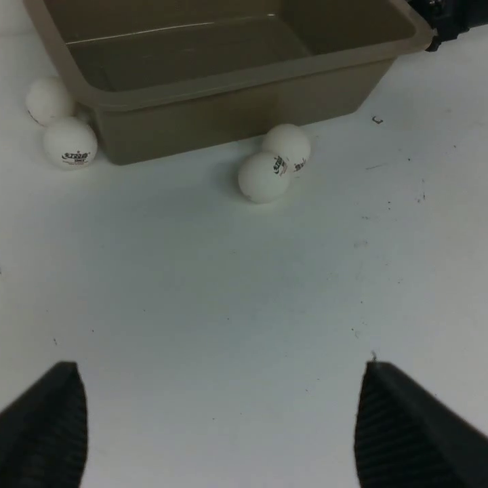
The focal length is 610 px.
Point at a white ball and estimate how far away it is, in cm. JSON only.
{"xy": [70, 143], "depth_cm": 44.7}
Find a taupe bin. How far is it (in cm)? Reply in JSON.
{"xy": [221, 48], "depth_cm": 60.1}
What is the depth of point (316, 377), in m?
0.390
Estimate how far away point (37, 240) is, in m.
0.428
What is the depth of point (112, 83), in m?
0.545
